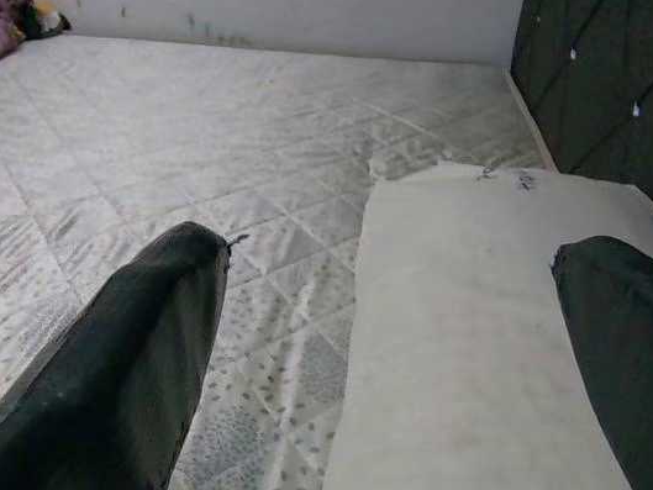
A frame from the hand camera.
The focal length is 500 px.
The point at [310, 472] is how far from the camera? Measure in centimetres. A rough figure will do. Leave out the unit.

45

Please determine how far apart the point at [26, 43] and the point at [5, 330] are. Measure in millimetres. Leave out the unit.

1074

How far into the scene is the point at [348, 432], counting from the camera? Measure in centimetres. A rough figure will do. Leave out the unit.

38

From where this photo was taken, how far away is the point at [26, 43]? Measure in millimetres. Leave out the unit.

1337

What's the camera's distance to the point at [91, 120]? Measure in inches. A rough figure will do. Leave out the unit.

39

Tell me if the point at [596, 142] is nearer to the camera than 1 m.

yes

